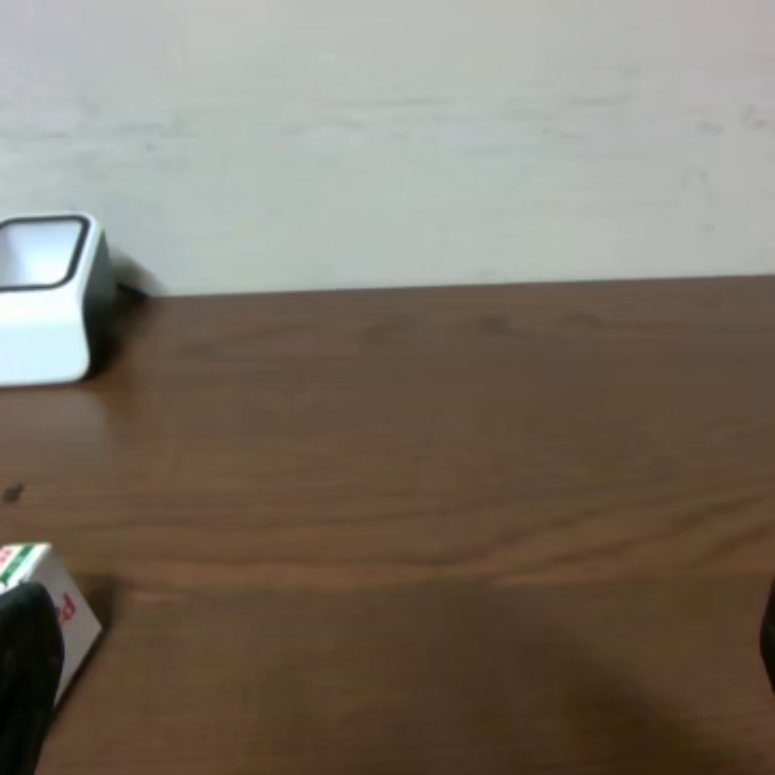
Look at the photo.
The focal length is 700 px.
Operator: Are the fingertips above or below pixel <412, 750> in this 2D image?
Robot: Above.
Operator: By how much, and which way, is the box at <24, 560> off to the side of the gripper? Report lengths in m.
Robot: Left by 0.144 m.
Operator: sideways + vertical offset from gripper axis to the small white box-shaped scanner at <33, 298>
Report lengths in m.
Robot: Left by 0.245 m, then down by 0.068 m.
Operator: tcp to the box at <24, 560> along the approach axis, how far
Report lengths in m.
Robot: Approx. 0.141 m.
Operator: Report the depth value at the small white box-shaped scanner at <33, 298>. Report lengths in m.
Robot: Approx. 0.461 m.
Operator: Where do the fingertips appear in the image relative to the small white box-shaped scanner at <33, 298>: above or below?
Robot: Below.
